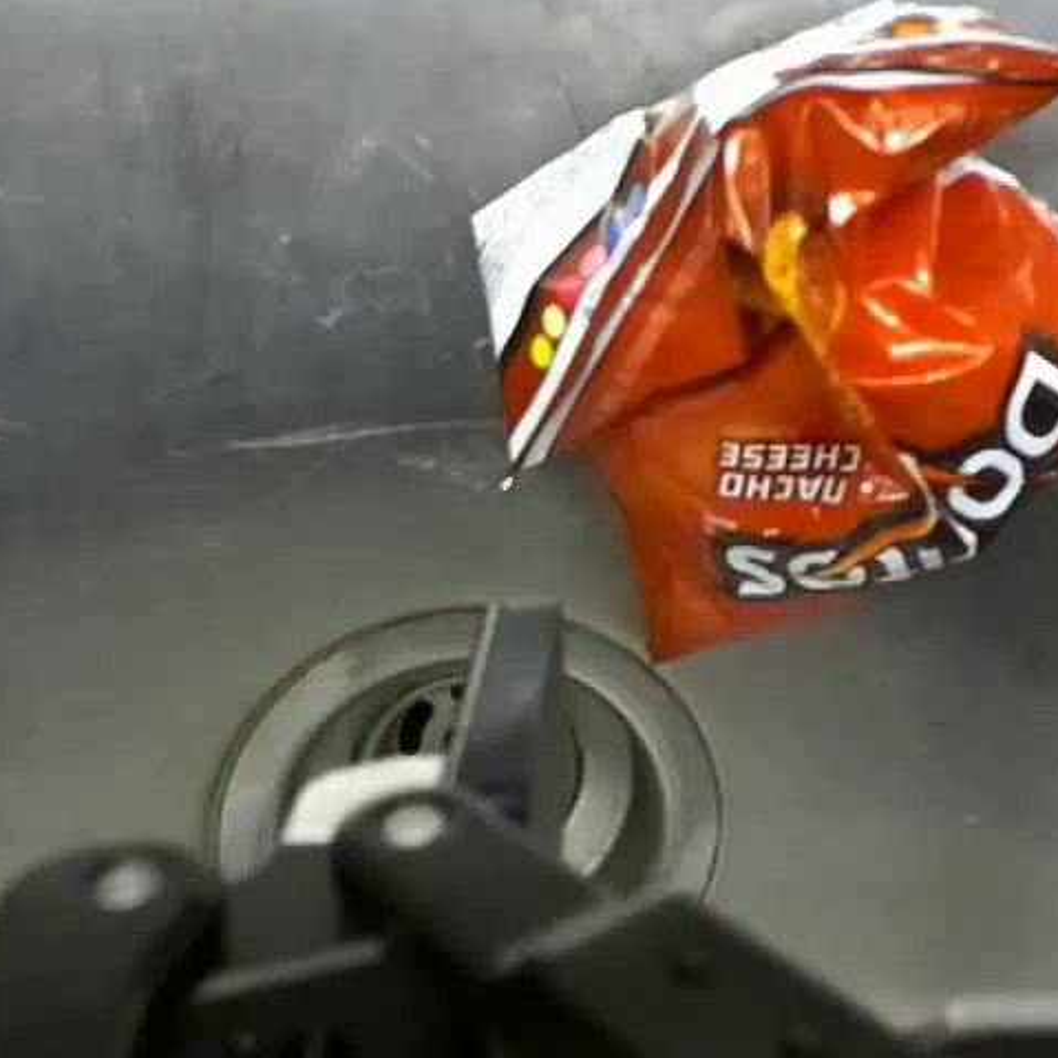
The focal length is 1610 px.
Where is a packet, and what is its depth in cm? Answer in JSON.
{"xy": [813, 323], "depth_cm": 26.8}
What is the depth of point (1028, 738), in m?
0.377
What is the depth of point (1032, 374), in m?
0.293
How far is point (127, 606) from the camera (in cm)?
32.8
